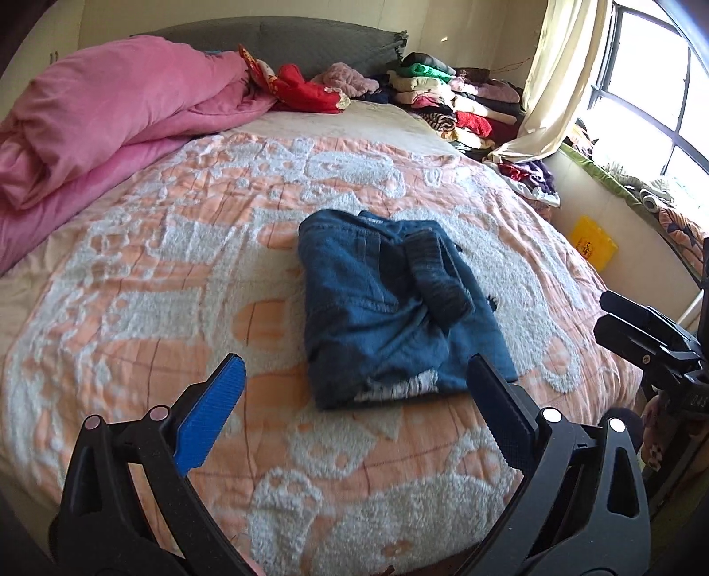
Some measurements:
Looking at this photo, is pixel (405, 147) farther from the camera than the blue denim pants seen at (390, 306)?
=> yep
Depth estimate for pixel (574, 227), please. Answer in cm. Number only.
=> 124.9
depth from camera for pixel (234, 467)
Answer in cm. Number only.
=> 14.1
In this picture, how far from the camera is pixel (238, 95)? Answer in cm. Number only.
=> 74.8
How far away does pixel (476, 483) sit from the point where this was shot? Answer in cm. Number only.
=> 15.9
